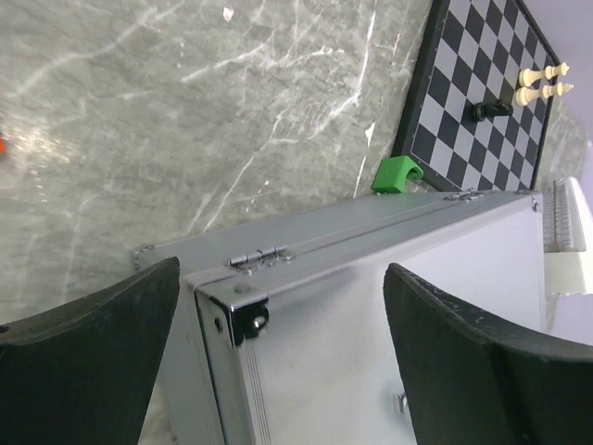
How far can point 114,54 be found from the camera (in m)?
0.24

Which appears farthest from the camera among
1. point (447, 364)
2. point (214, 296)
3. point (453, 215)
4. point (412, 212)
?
point (412, 212)

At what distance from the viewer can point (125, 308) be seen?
0.10 m

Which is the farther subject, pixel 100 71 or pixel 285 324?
pixel 100 71

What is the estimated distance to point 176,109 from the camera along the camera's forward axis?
0.865ft

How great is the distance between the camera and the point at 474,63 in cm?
44.6

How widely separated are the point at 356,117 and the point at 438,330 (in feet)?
1.01

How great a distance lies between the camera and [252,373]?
128 mm

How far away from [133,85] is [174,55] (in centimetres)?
3.9

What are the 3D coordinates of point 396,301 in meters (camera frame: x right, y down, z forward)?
(0.037, 0.028, 0.132)

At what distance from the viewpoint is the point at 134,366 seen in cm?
10.9

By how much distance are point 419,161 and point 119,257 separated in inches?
12.21

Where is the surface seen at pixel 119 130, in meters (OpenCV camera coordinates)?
(-0.118, -0.064, 0.242)

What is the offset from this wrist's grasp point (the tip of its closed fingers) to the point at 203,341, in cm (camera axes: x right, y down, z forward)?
(-3.2, 3.1, 0.1)

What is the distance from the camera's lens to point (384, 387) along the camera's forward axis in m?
0.17

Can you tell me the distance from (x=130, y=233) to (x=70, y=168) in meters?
0.06

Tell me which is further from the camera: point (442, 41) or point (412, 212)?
point (442, 41)

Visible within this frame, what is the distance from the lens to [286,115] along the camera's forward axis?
31.9cm

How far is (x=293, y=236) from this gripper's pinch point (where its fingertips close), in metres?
0.07

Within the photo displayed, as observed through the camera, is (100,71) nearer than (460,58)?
Yes

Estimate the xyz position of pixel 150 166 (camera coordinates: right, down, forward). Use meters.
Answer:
(-0.102, -0.041, 0.256)

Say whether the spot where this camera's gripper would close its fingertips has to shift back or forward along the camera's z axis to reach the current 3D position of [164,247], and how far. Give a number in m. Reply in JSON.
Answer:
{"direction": "forward", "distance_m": 0.100}

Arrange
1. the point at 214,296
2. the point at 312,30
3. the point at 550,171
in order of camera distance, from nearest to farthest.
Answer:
the point at 214,296
the point at 312,30
the point at 550,171

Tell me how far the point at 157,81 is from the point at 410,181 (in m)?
0.27

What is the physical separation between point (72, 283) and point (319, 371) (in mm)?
178

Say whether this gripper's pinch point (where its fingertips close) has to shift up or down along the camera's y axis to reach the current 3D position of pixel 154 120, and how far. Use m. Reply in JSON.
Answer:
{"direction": "up", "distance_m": 0.091}

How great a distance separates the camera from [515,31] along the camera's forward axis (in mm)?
500
